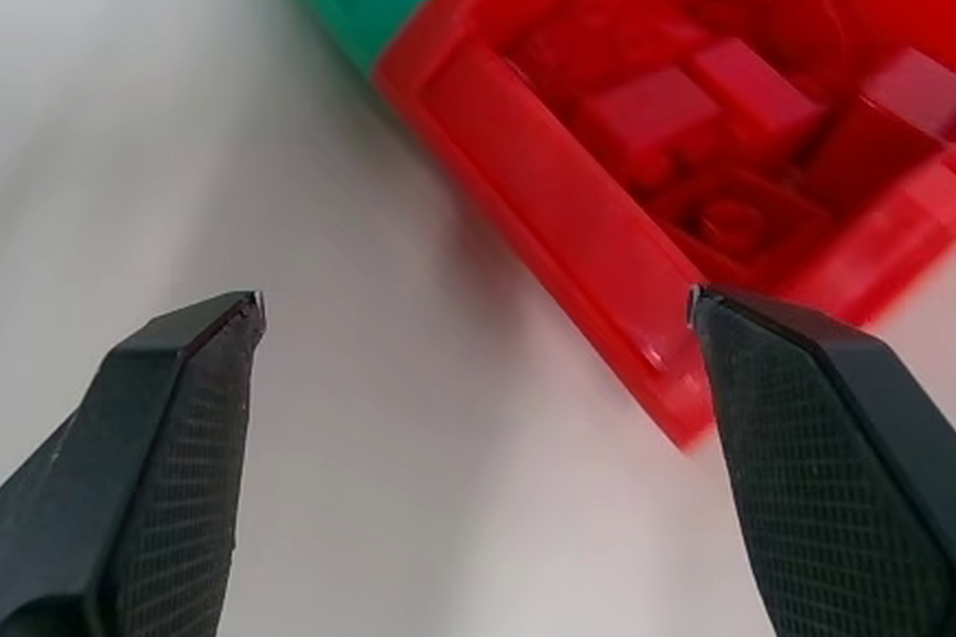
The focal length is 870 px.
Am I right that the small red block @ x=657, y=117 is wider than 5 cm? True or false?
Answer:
False
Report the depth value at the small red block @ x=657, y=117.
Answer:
20.4 cm
